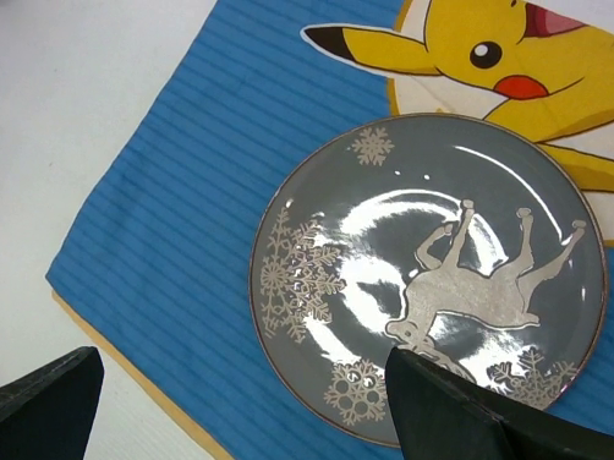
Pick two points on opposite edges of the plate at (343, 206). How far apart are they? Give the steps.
Actual size ≈ 21.1 cm
Opposite edges: (252, 317), (600, 230)
Size in pixels = √((600 - 252)² + (317 - 230)²) = 359 px
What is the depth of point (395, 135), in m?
0.315
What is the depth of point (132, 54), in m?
0.421
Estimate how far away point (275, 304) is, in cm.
33.6
